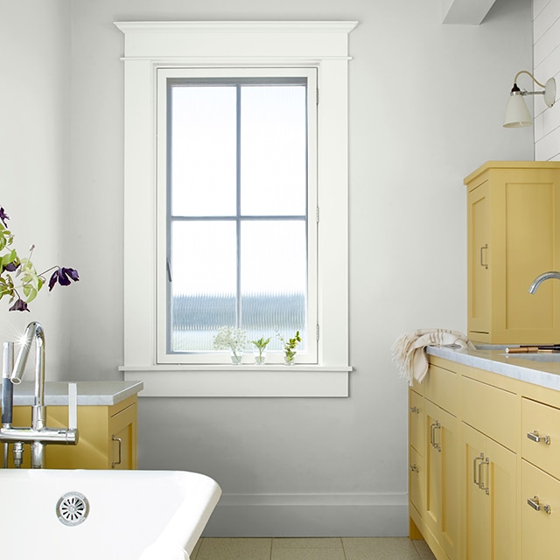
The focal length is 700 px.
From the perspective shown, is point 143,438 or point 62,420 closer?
point 62,420

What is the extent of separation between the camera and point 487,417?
87.5 inches

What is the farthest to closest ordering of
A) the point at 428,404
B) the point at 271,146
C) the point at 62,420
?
the point at 271,146 > the point at 428,404 > the point at 62,420

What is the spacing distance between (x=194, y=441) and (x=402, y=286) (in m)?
1.30

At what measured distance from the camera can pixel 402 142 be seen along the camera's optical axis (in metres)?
3.51

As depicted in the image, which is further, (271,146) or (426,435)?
(271,146)

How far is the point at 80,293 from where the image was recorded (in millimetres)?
3521

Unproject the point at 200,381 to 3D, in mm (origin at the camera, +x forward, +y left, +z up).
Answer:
(3465, 394, -508)

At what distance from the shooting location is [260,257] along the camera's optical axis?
141 inches

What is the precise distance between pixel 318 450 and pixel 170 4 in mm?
2375

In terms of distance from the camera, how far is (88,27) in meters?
3.54

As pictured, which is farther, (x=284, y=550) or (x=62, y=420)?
(x=284, y=550)

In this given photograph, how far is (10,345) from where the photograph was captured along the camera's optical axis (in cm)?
207

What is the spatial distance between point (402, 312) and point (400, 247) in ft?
1.08

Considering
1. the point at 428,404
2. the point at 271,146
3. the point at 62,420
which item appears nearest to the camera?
the point at 62,420

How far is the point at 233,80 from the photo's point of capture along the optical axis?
3.60m

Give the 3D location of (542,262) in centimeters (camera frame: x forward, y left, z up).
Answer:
(310, -117, 8)

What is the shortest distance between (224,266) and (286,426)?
871 mm

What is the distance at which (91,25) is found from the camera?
354 cm

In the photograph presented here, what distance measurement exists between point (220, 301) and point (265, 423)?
2.16 ft

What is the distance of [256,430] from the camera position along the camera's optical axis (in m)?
3.48

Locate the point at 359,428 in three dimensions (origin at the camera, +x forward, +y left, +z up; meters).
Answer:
(3.48, -0.40, -0.74)

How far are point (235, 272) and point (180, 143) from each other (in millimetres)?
729
